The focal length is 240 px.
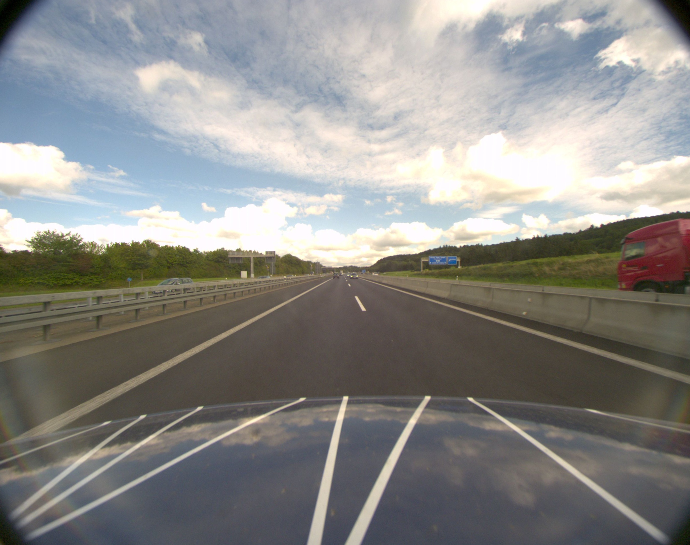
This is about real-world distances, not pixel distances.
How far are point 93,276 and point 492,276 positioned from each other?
262 feet

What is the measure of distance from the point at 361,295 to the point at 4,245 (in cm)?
7134

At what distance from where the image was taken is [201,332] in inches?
285

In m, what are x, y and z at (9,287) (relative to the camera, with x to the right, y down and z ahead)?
(-57.79, 2.10, 41.61)

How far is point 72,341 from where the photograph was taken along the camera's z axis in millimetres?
6743

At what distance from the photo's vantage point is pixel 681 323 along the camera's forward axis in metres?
3.94

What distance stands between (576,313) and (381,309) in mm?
6202

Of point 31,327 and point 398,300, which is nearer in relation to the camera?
point 31,327

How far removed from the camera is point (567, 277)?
2680cm

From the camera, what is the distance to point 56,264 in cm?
4763

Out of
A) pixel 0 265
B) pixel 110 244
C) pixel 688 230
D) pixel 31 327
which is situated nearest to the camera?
pixel 31 327

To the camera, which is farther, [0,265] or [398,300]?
[0,265]

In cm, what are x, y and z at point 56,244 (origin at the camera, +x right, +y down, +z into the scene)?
(-5979, -639, 4992)

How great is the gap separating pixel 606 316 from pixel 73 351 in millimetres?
11983

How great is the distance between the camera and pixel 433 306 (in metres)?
11.0

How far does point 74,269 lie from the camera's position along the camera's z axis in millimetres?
51029

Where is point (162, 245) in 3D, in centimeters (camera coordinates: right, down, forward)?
(-5269, -847, 6940)

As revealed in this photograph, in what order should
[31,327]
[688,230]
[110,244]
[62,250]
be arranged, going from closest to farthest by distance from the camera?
[31,327] → [688,230] → [62,250] → [110,244]

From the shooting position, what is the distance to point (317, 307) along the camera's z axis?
11.9 metres

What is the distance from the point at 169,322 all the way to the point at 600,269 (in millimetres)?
35250

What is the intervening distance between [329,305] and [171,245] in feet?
271

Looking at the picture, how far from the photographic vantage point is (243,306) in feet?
42.5

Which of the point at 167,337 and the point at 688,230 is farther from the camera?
the point at 688,230
